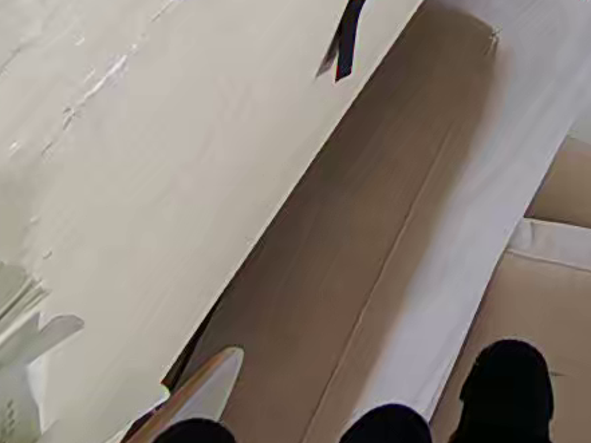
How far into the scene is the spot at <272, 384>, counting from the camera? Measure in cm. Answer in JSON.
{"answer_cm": 56.6}

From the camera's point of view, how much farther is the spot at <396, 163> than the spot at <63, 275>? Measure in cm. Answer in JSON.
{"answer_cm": 30.6}

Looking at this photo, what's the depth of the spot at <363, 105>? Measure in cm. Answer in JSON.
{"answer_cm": 62.7}

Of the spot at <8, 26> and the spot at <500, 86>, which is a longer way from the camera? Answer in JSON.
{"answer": "spot at <500, 86>"}

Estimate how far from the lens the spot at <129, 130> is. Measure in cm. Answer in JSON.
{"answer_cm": 27.8}

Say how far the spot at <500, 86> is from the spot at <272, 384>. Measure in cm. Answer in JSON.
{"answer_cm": 30.2}

